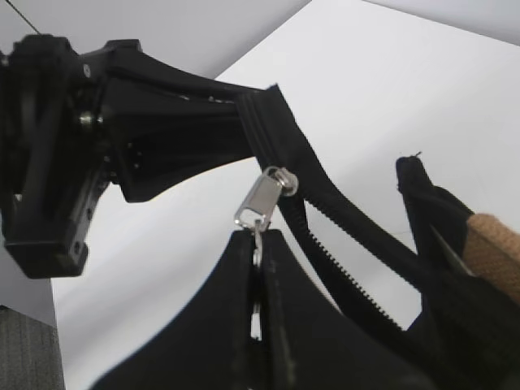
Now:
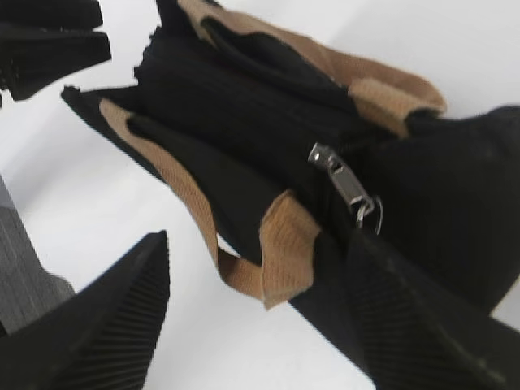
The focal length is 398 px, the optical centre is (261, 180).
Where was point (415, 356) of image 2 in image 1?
on the gripper
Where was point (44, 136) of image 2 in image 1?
[101, 258]
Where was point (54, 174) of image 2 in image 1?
[102, 311]
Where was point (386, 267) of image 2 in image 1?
on the gripper
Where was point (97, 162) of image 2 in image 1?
[159, 309]
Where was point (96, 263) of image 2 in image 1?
out of view
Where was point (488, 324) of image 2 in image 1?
on the gripper
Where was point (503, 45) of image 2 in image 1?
out of view
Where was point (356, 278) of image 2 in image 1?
on the gripper
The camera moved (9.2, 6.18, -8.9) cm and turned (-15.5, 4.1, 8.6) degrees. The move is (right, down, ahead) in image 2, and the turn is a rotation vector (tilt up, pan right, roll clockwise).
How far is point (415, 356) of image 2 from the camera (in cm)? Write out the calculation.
In image 1: it moves with the camera, so can't triangulate
Depth by eye ≈ 7.5 cm
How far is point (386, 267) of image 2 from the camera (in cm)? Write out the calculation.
In image 1: it moves with the camera, so can't triangulate
Depth by eye ≈ 9.3 cm
